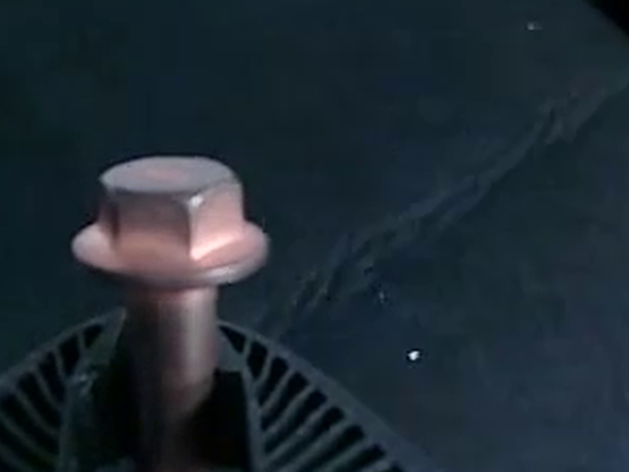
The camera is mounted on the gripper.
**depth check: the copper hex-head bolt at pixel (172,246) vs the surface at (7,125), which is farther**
The surface at (7,125)

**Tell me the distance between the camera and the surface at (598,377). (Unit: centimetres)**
Roughly 36.5 cm

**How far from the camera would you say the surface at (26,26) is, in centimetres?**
Roughly 35.9 cm

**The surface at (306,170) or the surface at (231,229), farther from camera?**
The surface at (306,170)

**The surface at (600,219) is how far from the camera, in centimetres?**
Roughly 40.3 cm

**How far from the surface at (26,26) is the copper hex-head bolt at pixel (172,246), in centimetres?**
Roughly 28.2 cm

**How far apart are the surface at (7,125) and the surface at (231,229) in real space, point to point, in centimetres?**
Roughly 24.9 cm

